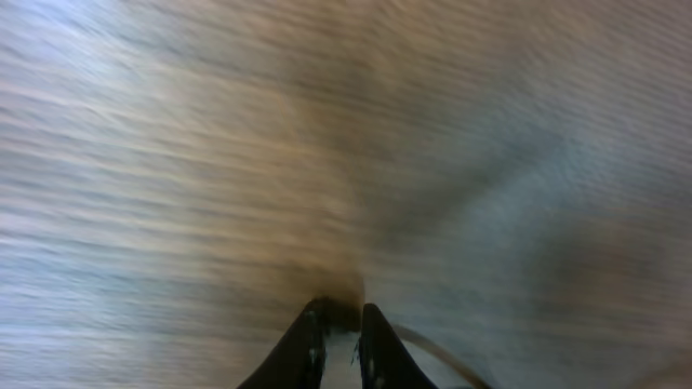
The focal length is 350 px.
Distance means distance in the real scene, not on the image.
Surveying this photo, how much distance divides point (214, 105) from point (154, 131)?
0.046ft

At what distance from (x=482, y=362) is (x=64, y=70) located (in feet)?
0.45

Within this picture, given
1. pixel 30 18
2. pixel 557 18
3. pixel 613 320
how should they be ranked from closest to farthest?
pixel 30 18
pixel 557 18
pixel 613 320

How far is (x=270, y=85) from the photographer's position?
0.253 ft

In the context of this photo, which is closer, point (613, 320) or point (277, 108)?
point (277, 108)

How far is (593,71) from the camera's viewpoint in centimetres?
9.1

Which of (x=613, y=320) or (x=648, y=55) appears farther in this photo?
(x=613, y=320)

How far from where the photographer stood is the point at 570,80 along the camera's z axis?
91mm

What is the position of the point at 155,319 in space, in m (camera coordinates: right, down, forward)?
(-0.049, 0.031, 0.089)

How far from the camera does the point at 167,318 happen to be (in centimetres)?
8.9

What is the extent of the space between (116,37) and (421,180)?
0.243 ft

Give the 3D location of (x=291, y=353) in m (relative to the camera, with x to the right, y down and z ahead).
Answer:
(-0.010, 0.029, 0.065)

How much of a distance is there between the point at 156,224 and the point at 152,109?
26 mm

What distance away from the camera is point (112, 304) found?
0.09 meters

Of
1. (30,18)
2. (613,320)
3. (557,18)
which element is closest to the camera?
(30,18)

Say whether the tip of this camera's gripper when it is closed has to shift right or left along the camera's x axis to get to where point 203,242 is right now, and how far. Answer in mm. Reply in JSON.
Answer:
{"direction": "left", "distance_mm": 34}

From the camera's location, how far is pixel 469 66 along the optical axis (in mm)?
85

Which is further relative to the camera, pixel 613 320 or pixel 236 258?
pixel 613 320

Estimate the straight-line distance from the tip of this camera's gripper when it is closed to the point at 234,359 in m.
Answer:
0.03

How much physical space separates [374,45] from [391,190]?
0.04 meters

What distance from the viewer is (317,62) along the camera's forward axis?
77 mm

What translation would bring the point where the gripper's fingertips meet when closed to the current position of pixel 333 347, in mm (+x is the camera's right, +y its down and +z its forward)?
(-3, 11, 7)

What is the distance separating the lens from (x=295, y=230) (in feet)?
0.29

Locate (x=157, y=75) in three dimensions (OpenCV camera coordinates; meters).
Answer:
(-0.039, -0.025, 0.072)

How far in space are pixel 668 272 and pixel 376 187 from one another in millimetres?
113

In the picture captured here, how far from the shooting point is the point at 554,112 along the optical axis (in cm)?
9.3

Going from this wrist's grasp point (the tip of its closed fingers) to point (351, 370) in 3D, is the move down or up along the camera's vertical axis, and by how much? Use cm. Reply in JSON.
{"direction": "down", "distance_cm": 1.9}
